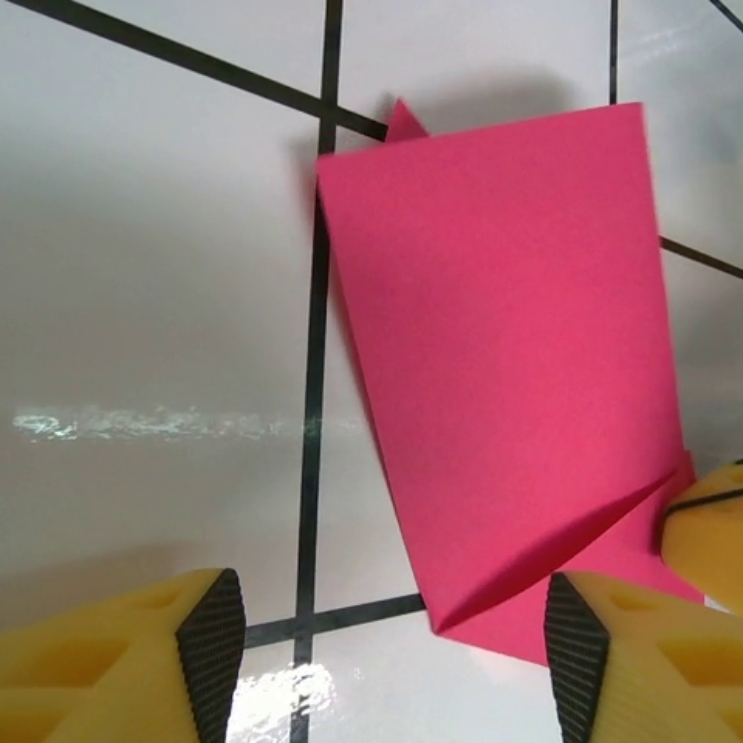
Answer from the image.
[request] Determine the left-right offset of the pink paper sheet at x=497, y=248 from the fingertips. Use inches. Roughly is fine. Say it as you would aloud.
[reply] One inch right.
[request] The pink paper sheet at x=497, y=248 is how far from the camera? Use inches. Roughly is fine. Say it as you would aloud.
[reply] Five inches.
[request] Before grasping, in my camera's picture, do I need to go up or down to point straight at the pink paper sheet at x=497, y=248?
[reply] Up.
